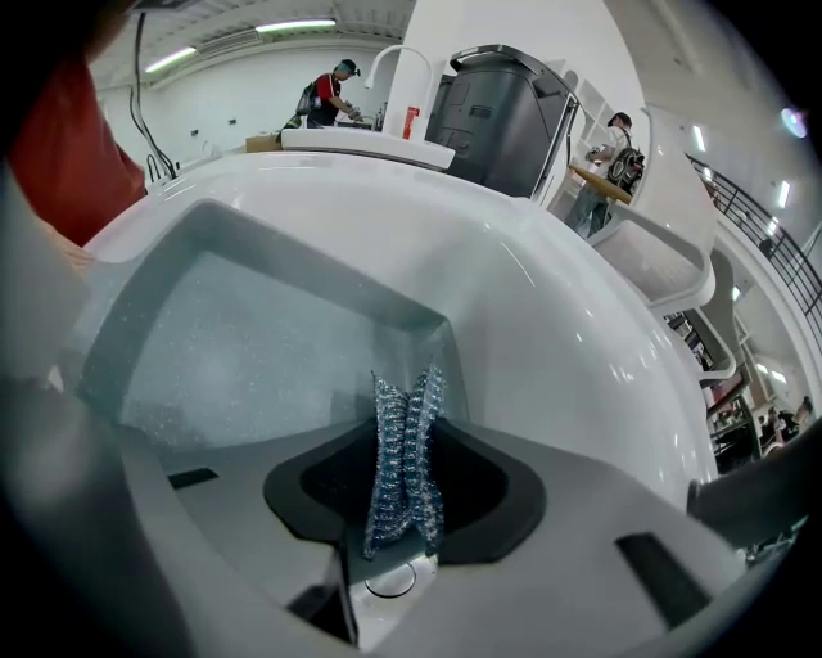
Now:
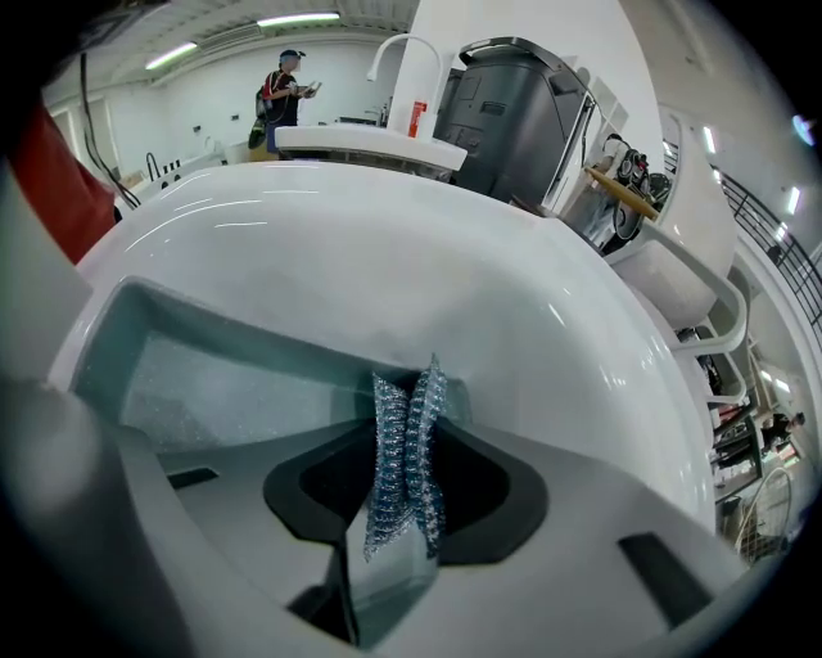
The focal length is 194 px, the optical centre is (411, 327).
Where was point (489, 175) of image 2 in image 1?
[479, 174]
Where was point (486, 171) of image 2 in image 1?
[475, 170]
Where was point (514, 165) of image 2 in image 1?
[501, 164]
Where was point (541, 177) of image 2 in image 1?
[528, 175]
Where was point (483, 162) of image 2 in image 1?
[472, 162]
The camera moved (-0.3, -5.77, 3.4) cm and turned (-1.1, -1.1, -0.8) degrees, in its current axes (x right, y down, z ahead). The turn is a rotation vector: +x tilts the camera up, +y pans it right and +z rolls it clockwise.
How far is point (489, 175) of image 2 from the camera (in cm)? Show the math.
Same point in image 1: (479, 174)
Lens distortion: too large to triangulate
Depth by eye ≈ 64.9 cm
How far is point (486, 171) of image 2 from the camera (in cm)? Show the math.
Same point in image 1: (475, 170)
Lens distortion: too large to triangulate
Depth by eye ≈ 65.2 cm
